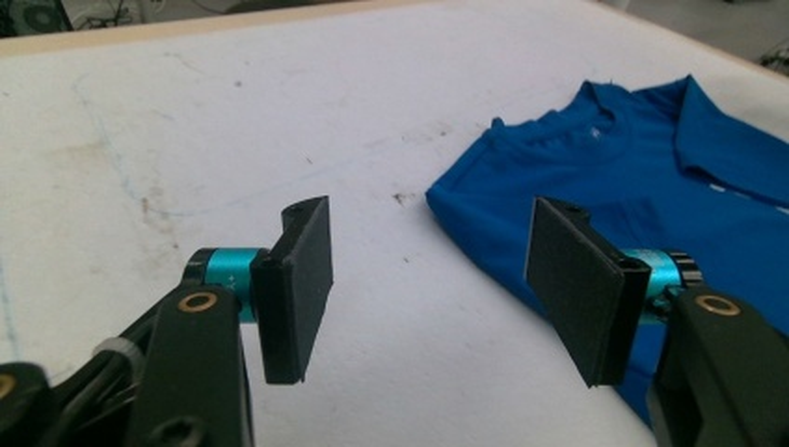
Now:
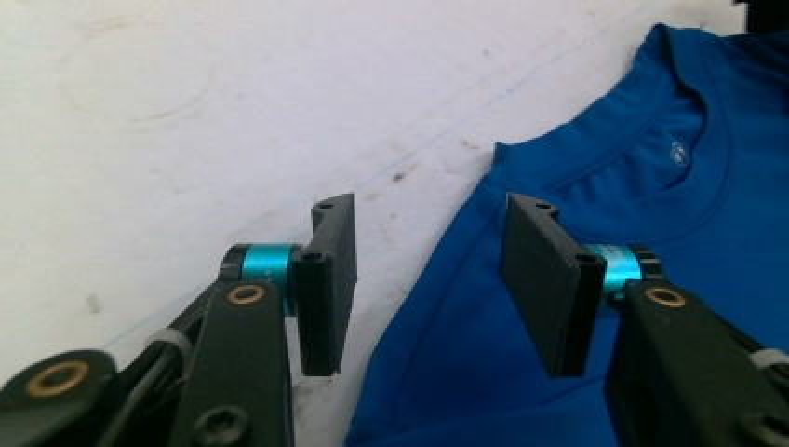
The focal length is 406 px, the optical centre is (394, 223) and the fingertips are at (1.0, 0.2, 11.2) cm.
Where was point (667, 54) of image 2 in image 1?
[593, 96]
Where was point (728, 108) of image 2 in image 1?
[631, 119]
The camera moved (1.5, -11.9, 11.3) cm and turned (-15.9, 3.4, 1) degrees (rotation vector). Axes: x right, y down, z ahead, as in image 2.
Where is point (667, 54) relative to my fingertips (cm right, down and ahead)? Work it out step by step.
In image 1: (593, 96)
Lens distortion: small
With the camera's turn undone = (593, 96) rotated by (15.9, -3.4, -1) degrees = (586, -41)
Shift in y = -41 - 54 = -95 px
Pixels from centre = -41 - 223 = -264 px
Depth = (focal length * move down - pixels from centre * move ahead) / shift = (406 * (-11.9) - (-264) * 11.3) / (-95) = (-4831.4 - (-2983.2)) / (-95) = -1848.2 / (-95) = 19.5 cm
Right of the camera: about 13.3 cm
Down from the camera: about -8.2 cm
Offset = (right, down, depth) - fingertips = (13.3, -8.2, 19.5) - (1.0, 0.2, 11.2) = (12.3, -8.4, 8.3) cm
Between the fingers? no
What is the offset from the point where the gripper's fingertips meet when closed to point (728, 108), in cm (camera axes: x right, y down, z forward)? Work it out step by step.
In image 1: (631, 119)
Lens distortion: small
With the camera's turn undone = (631, 119) rotated by (15.9, -3.4, -1) degrees = (623, -12)
Shift in y = -12 - 108 = -120 px
Pixels from centre = -12 - 223 = -235 px
Depth = (focal length * move down - pixels from centre * move ahead) / shift = (406 * (-11.9) - (-235) * 11.3) / (-120) = (-4831.4 - (-2655.5)) / (-120) = -2175.9 / (-120) = 18.1 cm
Right of the camera: about 15.1 cm
Down from the camera: about -5.2 cm
Offset = (right, down, depth) - fingertips = (15.1, -5.2, 18.1) - (1.0, 0.2, 11.2) = (14.1, -5.4, 6.9) cm
Between the fingers? no
